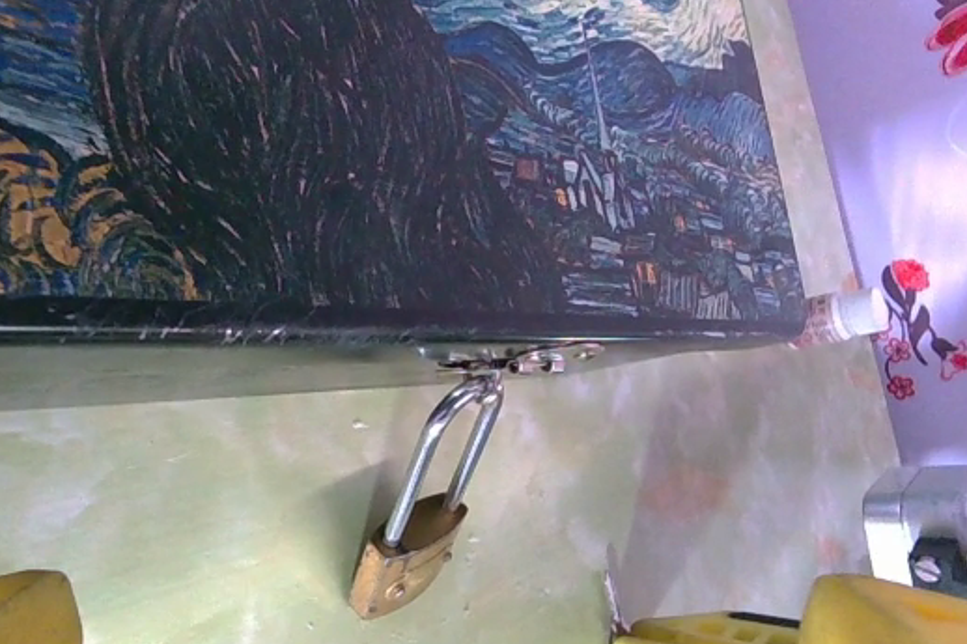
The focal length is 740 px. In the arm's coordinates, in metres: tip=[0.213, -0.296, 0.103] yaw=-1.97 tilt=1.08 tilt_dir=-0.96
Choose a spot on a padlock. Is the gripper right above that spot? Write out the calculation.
Padlock: pixel (411, 551)
Going straight down, the gripper lands at: (142, 568)
Gap right in the image ≈ 0.055 m
Gap up in the image ≈ 0.005 m
Image right, in the arm's axes = (cos(yaw), sin(yaw)) = (cos(-1.97), sin(-1.97)) = (-0.389, -0.921)
Image up, in the arm's axes = (-sin(yaw), cos(yaw)) = (0.921, -0.389)
Move = gap right * image right + gap up * image up = 0.055 * (-0.389, -0.921) + 0.005 * (0.921, -0.389) = (-0.017, -0.053) m
Goal = tip + move = (0.213, -0.296) + (-0.017, -0.053) = (0.196, -0.349) m
Length of the move = sqrt((-0.017)^2 + (-0.053)^2) = 0.056 m
Lined up (within 0.02 m)? 0.056 >= 0.02, so no
